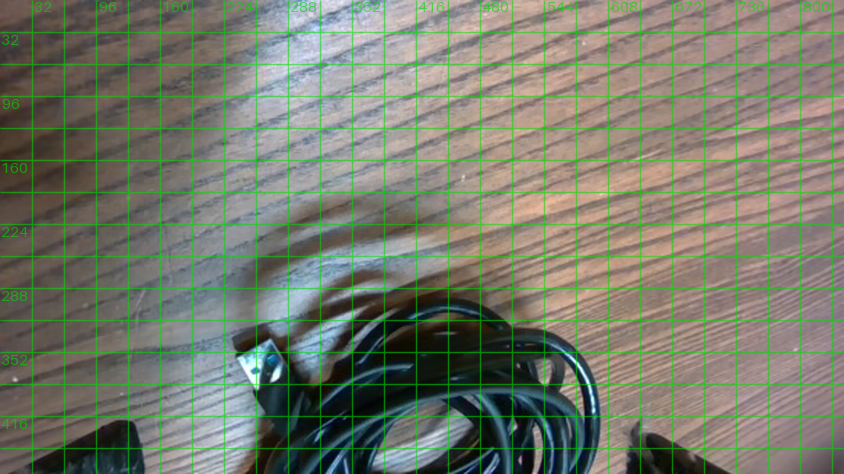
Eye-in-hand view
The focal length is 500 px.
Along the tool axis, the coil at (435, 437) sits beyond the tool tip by 8.2 cm.
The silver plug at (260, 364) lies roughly 6.6 cm from the fingertips.
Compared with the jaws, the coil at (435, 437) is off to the right.
